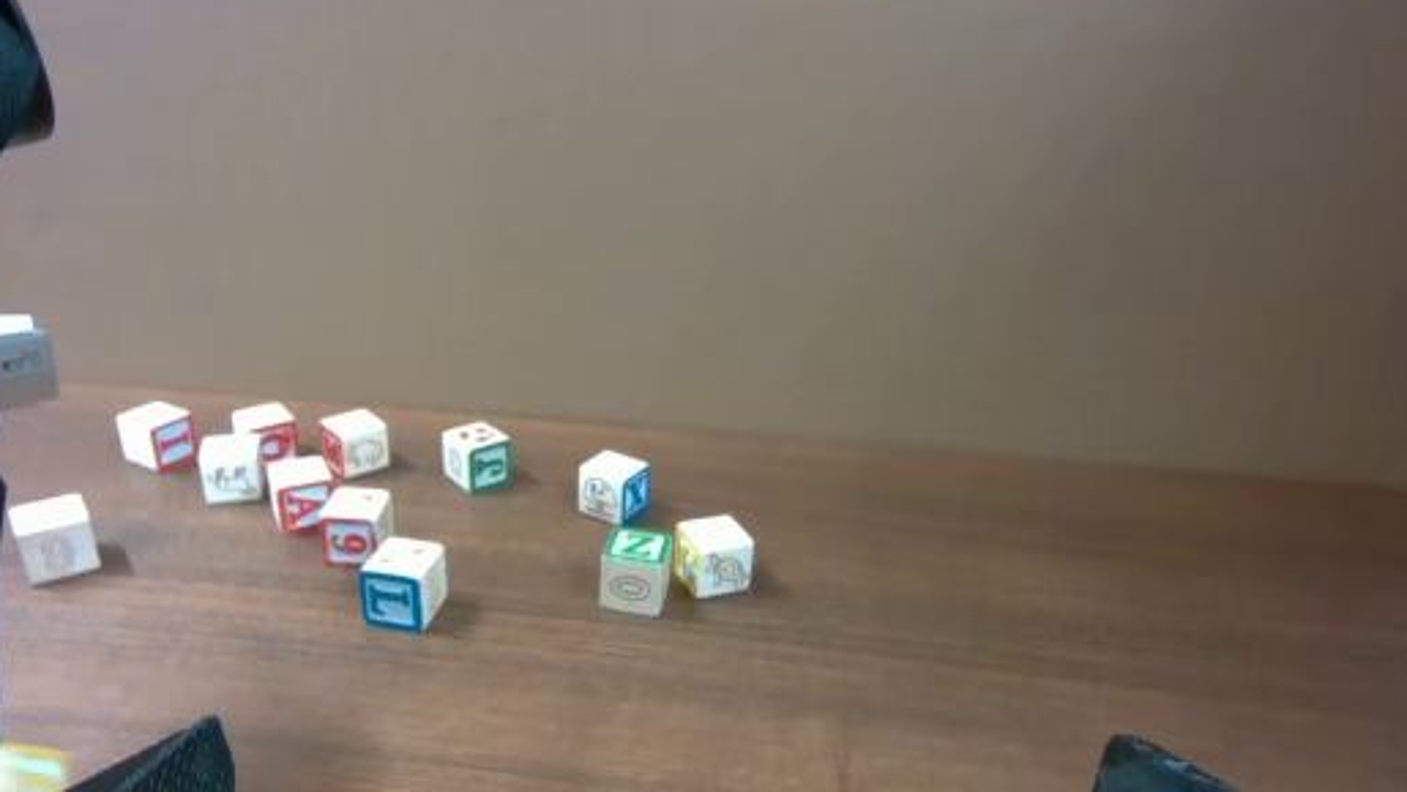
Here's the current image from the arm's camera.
If this photo were mirrored by mistake, on which side of the blue-lettered cube at (613, 473) would the baseball cube at (159, 438) appear, right or left?
right

If the centre marker had to be moved to sit on the baseball cube at (159, 438), should the marker go right or left?
left

